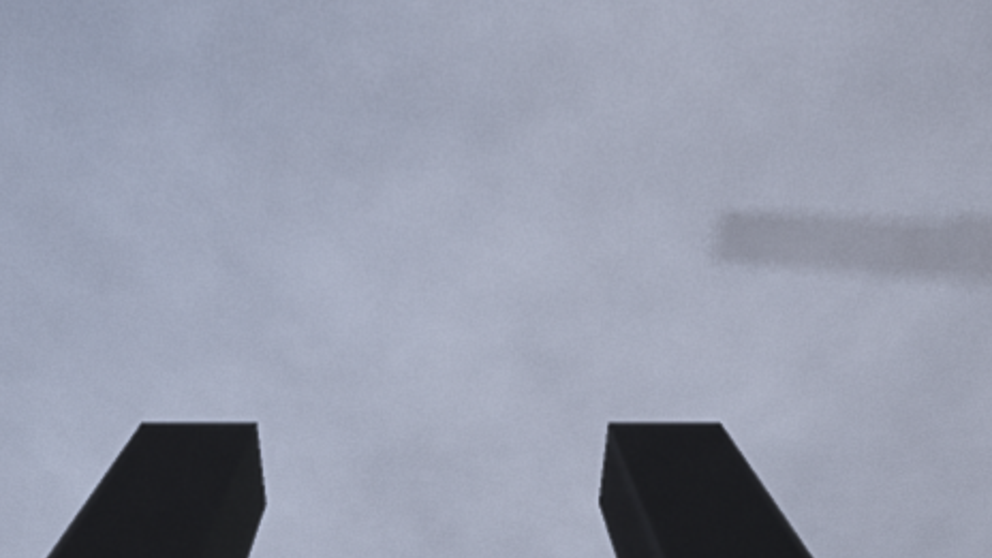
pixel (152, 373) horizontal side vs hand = left
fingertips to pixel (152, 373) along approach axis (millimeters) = 110
